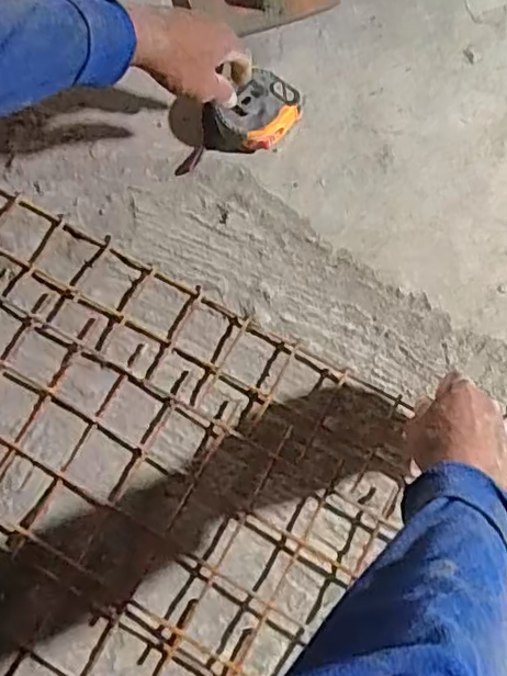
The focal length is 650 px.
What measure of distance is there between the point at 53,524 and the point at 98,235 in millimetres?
278

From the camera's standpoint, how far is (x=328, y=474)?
2.055 feet

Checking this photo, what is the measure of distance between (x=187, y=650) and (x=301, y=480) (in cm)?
17.0

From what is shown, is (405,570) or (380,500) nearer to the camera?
(405,570)

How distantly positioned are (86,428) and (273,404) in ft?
0.583

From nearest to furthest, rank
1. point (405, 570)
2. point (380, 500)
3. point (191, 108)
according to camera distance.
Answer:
point (405, 570), point (380, 500), point (191, 108)

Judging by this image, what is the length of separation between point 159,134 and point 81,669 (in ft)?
1.657

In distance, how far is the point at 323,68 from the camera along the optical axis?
0.675 m

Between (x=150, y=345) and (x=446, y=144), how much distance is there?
369mm

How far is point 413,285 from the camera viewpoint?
2.072ft

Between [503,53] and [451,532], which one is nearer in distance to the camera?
[451,532]

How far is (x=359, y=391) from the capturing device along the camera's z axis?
0.632 m

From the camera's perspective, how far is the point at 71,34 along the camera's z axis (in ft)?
1.392

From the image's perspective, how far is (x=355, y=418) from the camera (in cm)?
63.0

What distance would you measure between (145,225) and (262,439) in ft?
0.813

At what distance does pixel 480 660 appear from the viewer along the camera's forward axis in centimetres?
31.4

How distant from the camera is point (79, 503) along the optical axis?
24.87 inches

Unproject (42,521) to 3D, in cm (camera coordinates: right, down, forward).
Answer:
(-18.8, 16.3, 63.2)

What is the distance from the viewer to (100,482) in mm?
632

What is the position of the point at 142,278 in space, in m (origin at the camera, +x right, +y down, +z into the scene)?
(-0.111, -0.063, 0.669)

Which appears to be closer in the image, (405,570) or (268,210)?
(405,570)

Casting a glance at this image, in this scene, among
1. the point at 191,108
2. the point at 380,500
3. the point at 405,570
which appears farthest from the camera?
the point at 191,108

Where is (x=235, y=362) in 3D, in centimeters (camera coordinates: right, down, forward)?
(-1.6, 2.2, 64.7)
